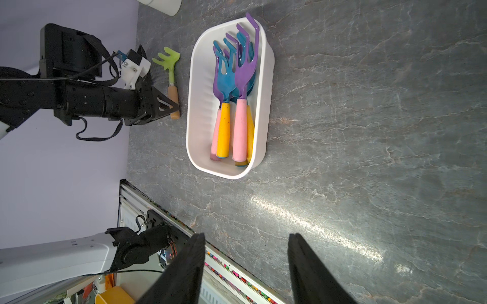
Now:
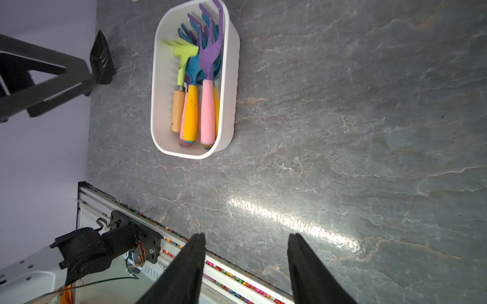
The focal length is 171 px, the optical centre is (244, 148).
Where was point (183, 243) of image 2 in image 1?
[210, 250]
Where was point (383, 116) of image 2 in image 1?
[437, 151]
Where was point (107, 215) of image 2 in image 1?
[144, 212]
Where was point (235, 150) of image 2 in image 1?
[264, 169]
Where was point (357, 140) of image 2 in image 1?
[403, 175]
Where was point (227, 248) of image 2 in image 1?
[254, 263]
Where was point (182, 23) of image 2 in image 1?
[215, 40]
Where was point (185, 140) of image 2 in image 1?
[217, 156]
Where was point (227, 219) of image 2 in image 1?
[254, 235]
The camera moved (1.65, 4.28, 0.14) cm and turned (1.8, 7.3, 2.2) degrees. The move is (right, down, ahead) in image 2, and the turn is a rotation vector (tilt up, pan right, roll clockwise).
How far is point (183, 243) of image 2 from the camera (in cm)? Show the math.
In image 1: (210, 250)
Lens distortion: small, but non-square pixels can throw off triangulation
Depth by eye ~ 38.5 cm
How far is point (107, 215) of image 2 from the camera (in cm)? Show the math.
In image 1: (144, 212)
Lens distortion: small
Without the rotation = (144, 212) rotated by (-1.8, -7.3, -2.2) degrees = (114, 229)
Parallax in y = 229 - 215 = 14 px
Pixels from centre = 229 - 148 = 81 px
Depth = (focal length * move down - pixels from centre * move ahead) / parallax = (171 * 4.28 - 81 * 0.14) / 14 = (731.88 - 11.34) / 14 = 720.54 / 14 = 51.5 cm
